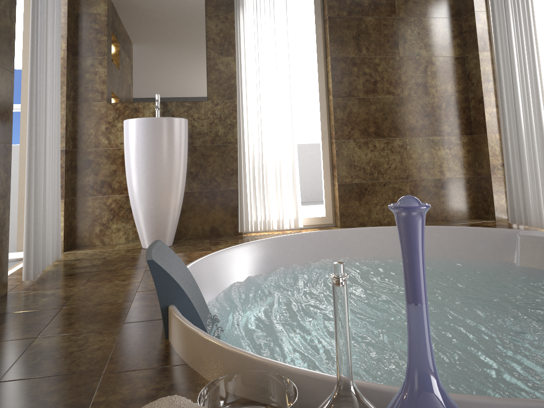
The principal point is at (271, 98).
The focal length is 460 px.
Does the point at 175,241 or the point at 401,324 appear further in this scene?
the point at 175,241

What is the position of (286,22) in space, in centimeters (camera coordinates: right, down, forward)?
(12, -64, 386)

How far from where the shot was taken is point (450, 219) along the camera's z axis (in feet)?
12.9

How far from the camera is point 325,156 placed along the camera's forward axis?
12.8 feet

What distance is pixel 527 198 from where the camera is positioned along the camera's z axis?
3335 mm

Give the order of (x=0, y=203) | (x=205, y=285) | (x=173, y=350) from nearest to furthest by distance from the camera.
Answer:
(x=173, y=350), (x=205, y=285), (x=0, y=203)

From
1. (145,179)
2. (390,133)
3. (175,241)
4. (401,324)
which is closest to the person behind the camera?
(401,324)

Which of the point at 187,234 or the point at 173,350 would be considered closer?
the point at 173,350

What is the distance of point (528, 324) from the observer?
133 centimetres

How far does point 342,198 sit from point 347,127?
0.59m

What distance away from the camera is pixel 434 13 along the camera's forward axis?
4157 mm

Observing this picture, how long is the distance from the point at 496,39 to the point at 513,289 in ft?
8.13

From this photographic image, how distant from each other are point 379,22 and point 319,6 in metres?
0.55

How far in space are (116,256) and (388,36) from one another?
9.13 ft

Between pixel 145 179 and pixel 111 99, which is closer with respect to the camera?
pixel 145 179

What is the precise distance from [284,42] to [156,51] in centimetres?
105

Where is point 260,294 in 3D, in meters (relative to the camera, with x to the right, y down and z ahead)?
(-0.04, 0.73, 1.72)

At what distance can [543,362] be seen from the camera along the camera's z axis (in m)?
1.10

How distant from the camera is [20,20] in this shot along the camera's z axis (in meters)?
3.29

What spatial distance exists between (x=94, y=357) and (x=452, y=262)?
1.55 m

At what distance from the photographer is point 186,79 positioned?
12.1ft

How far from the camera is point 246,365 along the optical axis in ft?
2.96

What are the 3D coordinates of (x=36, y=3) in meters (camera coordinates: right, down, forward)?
(-1.31, -0.53, 2.55)
